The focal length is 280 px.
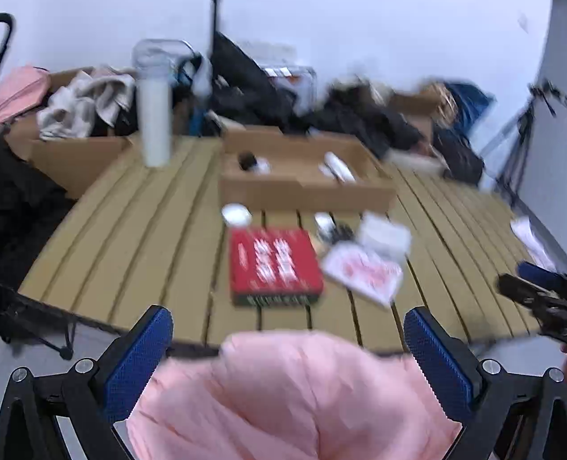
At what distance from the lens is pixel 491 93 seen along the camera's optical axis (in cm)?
97.3

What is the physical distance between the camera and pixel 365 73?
0.998 metres

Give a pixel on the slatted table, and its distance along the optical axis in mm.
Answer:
(146, 230), 377 mm

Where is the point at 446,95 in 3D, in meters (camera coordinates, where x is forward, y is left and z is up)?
(0.919, -0.693, 0.577)

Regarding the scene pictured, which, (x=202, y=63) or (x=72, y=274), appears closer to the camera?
(x=72, y=274)

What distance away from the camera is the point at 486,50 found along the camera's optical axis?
2.770 ft

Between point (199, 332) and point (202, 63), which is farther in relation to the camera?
point (202, 63)

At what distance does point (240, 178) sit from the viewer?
0.404m

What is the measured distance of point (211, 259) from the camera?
358 mm

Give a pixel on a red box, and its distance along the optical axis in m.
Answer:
(273, 265), 0.324 m

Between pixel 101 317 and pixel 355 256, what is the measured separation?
34.2cm

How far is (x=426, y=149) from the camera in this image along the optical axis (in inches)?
33.23

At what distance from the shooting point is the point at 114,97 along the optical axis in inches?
22.94

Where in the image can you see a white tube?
(339, 167)

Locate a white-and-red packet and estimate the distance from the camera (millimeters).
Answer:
[362, 273], 356 millimeters

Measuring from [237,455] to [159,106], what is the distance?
523mm

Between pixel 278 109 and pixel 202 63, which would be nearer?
pixel 278 109

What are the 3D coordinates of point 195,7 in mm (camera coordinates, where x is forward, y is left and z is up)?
(806, 365, 909)

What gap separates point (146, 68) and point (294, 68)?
2.344ft

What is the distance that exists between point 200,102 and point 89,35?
71.7 centimetres

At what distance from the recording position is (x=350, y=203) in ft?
1.506
